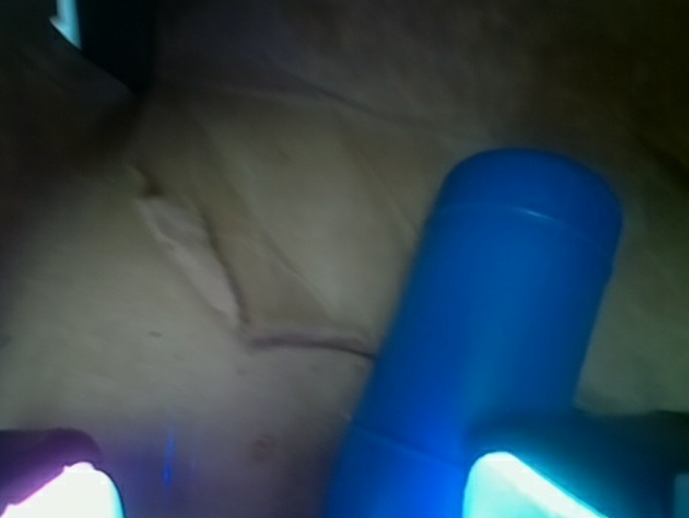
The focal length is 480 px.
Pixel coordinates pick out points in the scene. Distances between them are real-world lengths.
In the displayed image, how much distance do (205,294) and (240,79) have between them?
0.048 metres

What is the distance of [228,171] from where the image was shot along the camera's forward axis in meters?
0.101

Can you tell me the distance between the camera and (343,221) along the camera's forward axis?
0.336 ft

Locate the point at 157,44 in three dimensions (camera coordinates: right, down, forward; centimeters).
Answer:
(-3.9, -4.5, 9.8)

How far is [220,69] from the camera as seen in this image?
0.103 m

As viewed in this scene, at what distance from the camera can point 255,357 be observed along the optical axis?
0.093m

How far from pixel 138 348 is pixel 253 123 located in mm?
53

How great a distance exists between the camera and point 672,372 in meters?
0.108

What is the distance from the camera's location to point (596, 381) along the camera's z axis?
105 millimetres

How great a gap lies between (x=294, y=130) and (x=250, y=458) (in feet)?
0.222

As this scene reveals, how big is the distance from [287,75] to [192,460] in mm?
82

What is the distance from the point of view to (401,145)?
10.9 centimetres

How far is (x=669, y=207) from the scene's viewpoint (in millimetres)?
116

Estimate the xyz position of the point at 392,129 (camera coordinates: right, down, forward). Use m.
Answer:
(0.011, -0.028, 0.109)

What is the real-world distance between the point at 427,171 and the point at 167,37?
2.45 inches

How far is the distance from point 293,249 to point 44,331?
2.06 inches

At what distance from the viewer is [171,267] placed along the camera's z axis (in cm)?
9.4

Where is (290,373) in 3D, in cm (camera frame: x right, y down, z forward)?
(-1.0, 2.2, 9.3)
